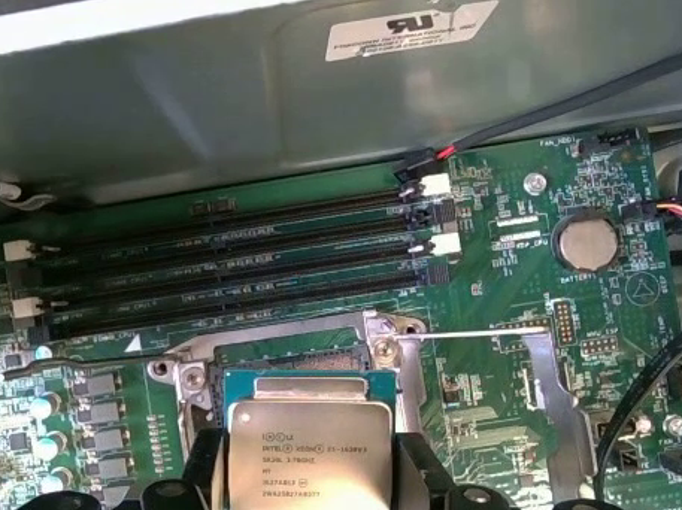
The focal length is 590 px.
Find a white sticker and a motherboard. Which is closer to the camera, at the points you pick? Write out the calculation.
White sticker: at (427, 29), depth ≈ 11.0 cm
Motherboard: at (51, 351), depth ≈ 22.1 cm
Depths: 11.0 < 22.1
Answer: white sticker
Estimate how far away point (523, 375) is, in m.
0.215
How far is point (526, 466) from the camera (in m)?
0.214
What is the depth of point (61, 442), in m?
0.221
